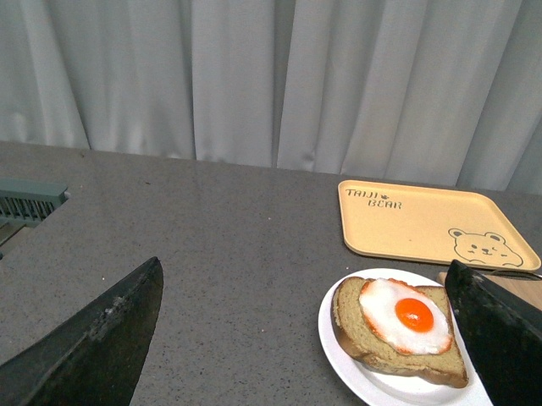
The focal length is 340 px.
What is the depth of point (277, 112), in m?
0.703
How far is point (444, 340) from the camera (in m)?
0.357
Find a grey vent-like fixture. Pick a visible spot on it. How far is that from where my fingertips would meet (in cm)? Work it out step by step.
Where the fingertips would meet: at (304, 269), depth: about 10.2 cm
Grey vent-like fixture: at (30, 204), depth: about 63.9 cm
Forward = object depth - fingertip depth = 63.9 - 10.2 = 53.7 cm
Right of the fingertips: about -46.9 cm
Down from the fingertips: about -2.5 cm
Total distance = sqrt(forward^2 + right^2 + down^2) = sqrt(53.7^2 + (-46.9)^2 + (-2.5)^2) = 71.3 cm
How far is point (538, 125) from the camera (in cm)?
66.5
